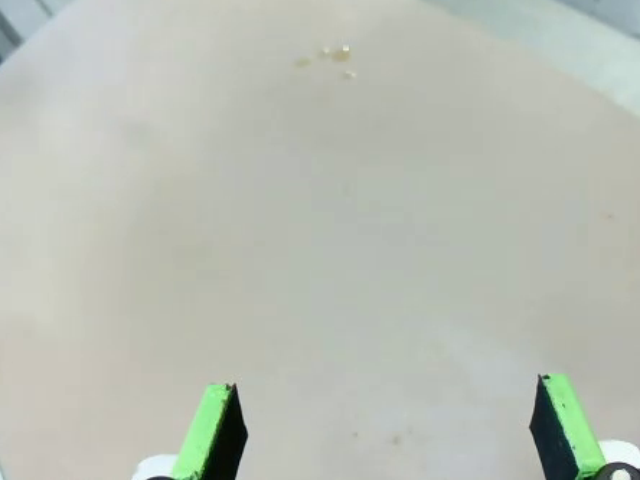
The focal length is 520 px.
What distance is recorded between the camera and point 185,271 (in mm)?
419

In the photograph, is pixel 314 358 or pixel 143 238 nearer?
pixel 314 358

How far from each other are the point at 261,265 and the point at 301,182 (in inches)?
3.09

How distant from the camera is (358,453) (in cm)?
30.6

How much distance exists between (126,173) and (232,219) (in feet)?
0.504

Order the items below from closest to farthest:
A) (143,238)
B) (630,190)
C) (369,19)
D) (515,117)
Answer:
(630,190)
(515,117)
(143,238)
(369,19)

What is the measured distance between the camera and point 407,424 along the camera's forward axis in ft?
1.004

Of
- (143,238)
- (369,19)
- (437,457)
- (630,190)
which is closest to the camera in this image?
(437,457)

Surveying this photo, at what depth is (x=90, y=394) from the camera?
0.390 m

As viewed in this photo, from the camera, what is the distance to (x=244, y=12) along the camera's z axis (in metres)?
0.591

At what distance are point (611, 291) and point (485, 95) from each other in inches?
7.79

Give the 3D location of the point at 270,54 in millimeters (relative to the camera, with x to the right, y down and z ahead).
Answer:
(-54, -196, 530)

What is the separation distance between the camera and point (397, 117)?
431mm

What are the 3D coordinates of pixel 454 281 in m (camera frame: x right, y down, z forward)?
(0.090, 0.028, 0.343)

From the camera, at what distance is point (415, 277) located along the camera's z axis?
35.4 cm

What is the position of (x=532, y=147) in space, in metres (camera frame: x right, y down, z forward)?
(0.162, -0.072, 0.376)

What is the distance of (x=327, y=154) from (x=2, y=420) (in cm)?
38.6

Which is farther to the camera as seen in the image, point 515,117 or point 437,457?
point 515,117

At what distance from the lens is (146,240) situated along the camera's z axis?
1.478 feet

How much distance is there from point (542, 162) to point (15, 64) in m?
0.838

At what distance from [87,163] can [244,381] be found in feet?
1.082

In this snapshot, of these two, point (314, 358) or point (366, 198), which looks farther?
point (366, 198)

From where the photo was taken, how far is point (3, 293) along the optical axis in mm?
486
